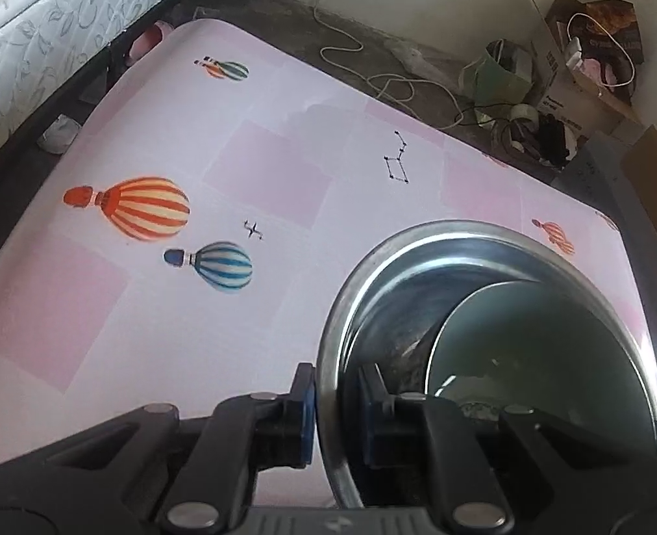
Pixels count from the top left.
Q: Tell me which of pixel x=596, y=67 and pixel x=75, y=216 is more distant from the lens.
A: pixel x=596, y=67
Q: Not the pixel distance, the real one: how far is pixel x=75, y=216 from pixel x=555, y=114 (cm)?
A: 147.9 cm
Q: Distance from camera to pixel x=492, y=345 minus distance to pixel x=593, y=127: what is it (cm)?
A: -117.3 cm
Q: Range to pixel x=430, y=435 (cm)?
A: 8.5 cm
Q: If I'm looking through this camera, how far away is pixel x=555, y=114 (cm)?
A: 138.4 cm
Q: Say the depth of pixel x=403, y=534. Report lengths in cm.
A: 5.7 cm
